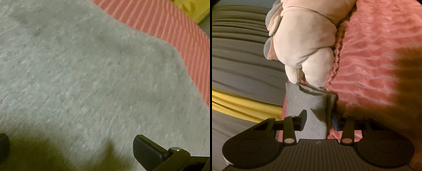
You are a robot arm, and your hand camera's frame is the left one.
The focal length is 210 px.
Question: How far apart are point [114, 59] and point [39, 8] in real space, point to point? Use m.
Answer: 0.099

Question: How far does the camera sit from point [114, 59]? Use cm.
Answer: 23.4

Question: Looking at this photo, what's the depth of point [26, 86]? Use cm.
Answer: 17.5

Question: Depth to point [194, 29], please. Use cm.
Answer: 49.3

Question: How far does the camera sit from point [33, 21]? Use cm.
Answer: 19.0

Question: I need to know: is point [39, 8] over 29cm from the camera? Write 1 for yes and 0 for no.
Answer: 0

